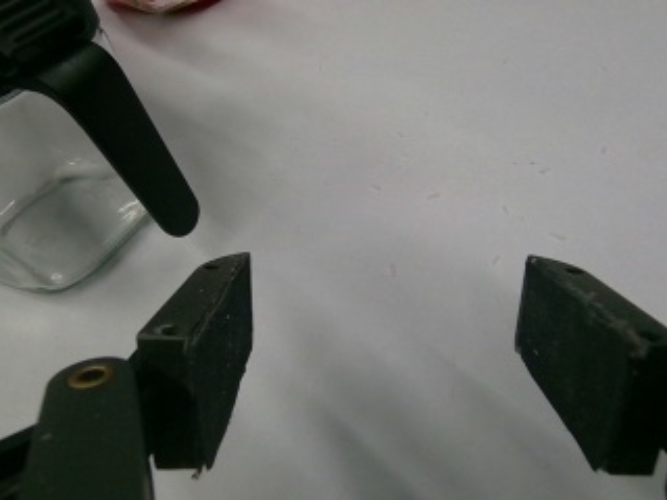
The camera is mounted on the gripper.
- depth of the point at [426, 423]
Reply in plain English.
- Relative to the camera, the point at [426, 423] sits at a depth of 5 inches.
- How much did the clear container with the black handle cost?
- The photo doesn't show a price, so I can't tell what it cost.
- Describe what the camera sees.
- Two dark gripper jaws are open above a pale, mostly bare surface with a few small specks on it. At the left is a clear container with a black top and handle, only partly in view. A bit of something red is cut off at the top edge.
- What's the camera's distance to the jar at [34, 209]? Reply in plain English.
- The distance from the camera to the jar at [34, 209] is 8 inches.
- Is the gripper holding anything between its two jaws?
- No, nothing is between them.
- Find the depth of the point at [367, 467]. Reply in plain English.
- The point at [367, 467] appears at a camera distance of 4 inches.
